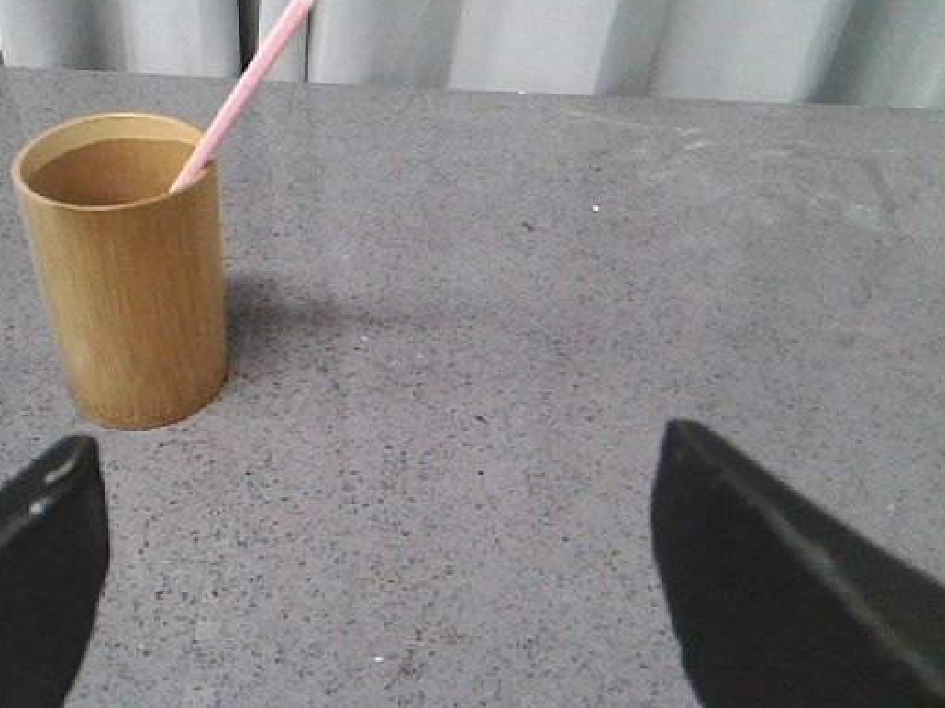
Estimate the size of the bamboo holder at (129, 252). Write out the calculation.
Actual size: about 14.5 cm
Edge pixels: (100, 115), (173, 420)
Size in pixels = sqrt((173 - 100)^2 + (420 - 115)^2) = 314 px
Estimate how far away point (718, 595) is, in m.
0.10
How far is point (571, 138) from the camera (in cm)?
67.6
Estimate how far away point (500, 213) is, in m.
0.59
